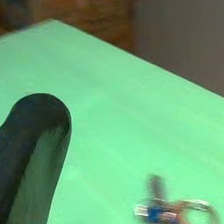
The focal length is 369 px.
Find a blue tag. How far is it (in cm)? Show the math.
Position in the image: (154, 214)
Opposite edges: (146, 213), (176, 217)
Apparent size = √((176 − 146)² + (217 − 213)²) = 30 px
Real size ≈ 1.9 cm
Distance = focal length × real size / apparent size = 369 × 1.9 / 30 = 23.4 cm
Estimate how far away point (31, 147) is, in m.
0.07
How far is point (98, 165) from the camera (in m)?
0.28
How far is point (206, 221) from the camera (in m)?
0.24
